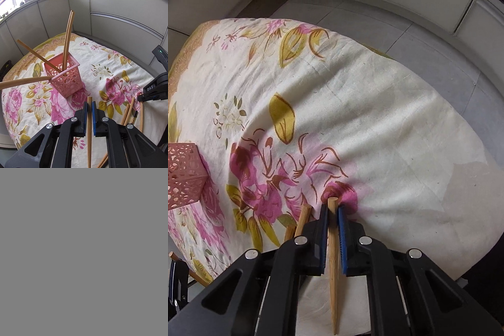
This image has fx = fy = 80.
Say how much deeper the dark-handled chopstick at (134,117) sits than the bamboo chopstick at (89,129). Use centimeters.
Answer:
5.7 centimeters
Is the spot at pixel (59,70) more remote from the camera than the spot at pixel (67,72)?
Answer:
yes
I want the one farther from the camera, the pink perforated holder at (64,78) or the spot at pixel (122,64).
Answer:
the spot at pixel (122,64)
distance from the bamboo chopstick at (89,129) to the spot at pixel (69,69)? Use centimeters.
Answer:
11.9 centimeters
